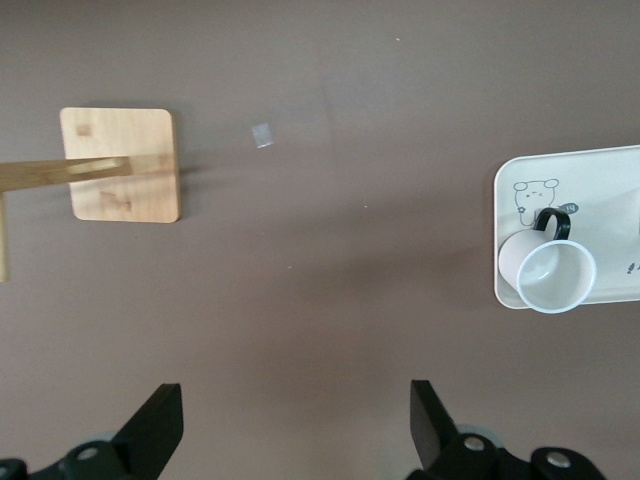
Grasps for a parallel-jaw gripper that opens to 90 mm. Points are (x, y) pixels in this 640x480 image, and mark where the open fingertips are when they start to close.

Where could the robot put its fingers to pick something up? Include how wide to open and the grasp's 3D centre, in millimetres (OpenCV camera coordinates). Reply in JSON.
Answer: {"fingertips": [[518, 230], [539, 256]], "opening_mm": 46, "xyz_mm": [266, -1, 498]}

